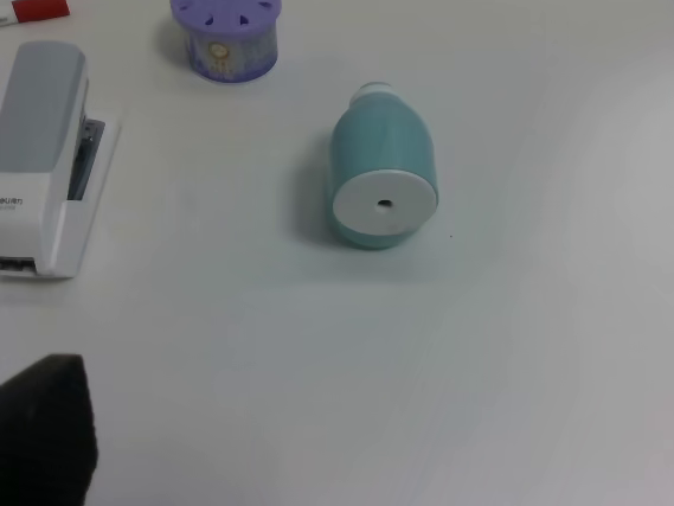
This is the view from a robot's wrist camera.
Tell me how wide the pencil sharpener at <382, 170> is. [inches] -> 2.3 in
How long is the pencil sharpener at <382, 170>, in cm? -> 10.2 cm
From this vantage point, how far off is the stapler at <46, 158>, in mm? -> 390 mm
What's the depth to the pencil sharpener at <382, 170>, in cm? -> 37.1 cm
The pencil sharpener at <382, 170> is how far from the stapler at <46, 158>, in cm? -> 18.2 cm
